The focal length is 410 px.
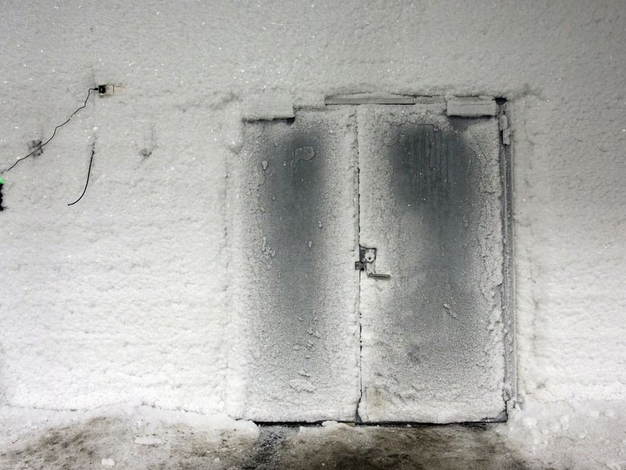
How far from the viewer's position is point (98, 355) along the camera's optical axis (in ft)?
6.95

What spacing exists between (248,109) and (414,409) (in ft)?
5.52

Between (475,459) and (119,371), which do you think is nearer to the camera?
(475,459)

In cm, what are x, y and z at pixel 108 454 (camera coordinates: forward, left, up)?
(189, 92, -99)

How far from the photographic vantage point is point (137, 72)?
6.74ft

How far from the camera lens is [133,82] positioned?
6.76ft

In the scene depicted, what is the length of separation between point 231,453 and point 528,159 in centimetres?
197

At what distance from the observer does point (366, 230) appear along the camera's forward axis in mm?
1960

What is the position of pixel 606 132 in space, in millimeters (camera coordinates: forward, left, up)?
(1883, -1422, 495)

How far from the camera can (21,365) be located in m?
2.17

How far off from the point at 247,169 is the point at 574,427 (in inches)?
78.2

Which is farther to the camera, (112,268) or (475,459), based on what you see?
(112,268)

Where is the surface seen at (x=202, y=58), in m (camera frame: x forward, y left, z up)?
(2.02, 0.54, 0.86)

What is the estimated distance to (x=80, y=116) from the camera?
6.89ft

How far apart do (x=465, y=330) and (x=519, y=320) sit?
274 millimetres

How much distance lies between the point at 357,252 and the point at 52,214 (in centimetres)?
155

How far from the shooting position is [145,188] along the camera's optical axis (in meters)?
2.08

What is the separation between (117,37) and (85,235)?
996 millimetres

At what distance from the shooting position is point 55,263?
2133mm

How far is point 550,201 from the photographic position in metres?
1.91

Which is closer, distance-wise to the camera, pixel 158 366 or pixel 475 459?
pixel 475 459
